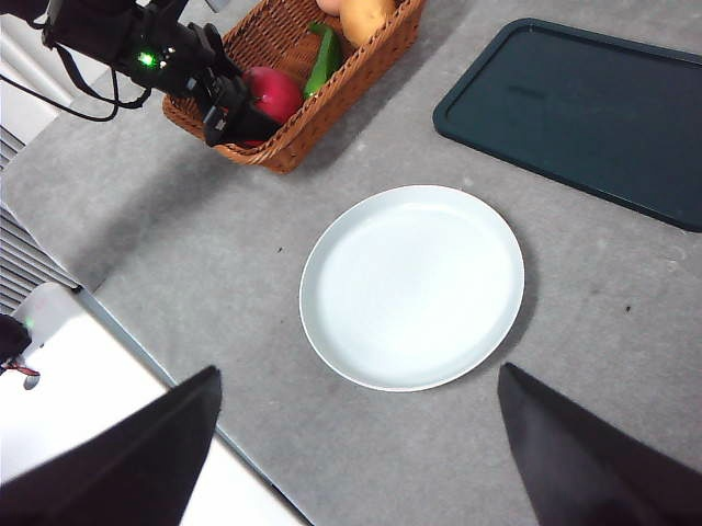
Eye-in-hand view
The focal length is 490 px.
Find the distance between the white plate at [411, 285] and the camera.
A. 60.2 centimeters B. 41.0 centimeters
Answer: B
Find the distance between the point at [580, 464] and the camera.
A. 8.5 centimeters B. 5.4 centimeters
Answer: A
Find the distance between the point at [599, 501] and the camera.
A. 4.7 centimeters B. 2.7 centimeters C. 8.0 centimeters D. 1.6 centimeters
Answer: C
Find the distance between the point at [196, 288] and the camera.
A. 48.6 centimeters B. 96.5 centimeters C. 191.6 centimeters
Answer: A
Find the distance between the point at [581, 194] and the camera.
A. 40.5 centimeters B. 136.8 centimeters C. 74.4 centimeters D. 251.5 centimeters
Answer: A
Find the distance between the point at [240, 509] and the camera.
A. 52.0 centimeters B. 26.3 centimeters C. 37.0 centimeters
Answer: C
